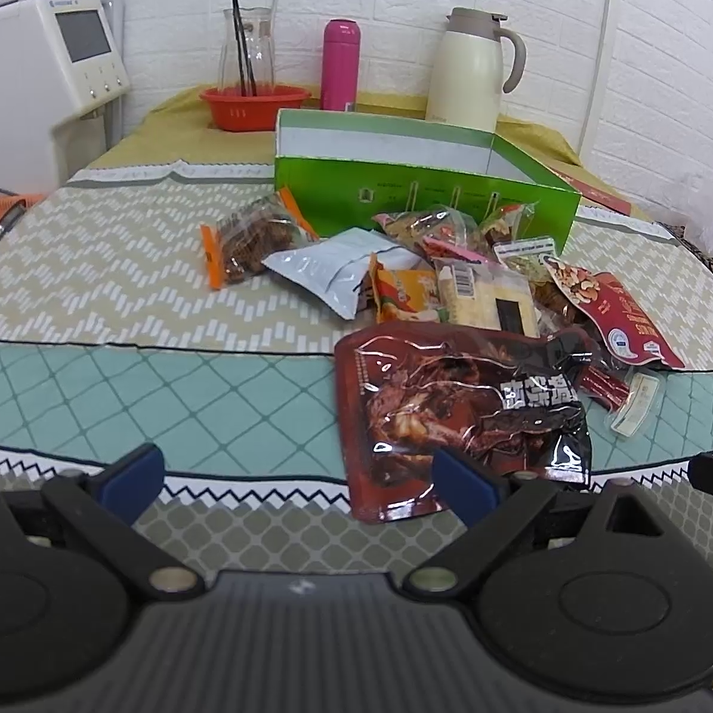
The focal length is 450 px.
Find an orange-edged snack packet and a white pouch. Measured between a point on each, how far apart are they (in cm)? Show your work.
Orange-edged snack packet: at (267, 226), depth: about 29.7 cm
White pouch: at (329, 269), depth: about 28.2 cm
Gap in the image plane: about 5.3 cm
Depth gap = 29.7 - 28.2 = 1.5 cm
Total distance = sqrt(gap in the image plane^2 + depth gap^2) = sqrt(5.3^2 + 1.5^2) = 5.5 cm
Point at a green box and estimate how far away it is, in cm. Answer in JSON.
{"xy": [349, 167], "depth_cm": 32.5}
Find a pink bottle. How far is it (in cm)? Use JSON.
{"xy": [343, 35], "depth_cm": 61.3}
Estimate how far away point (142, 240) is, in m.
0.351
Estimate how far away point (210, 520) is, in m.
0.173
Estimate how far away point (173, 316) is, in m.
0.275
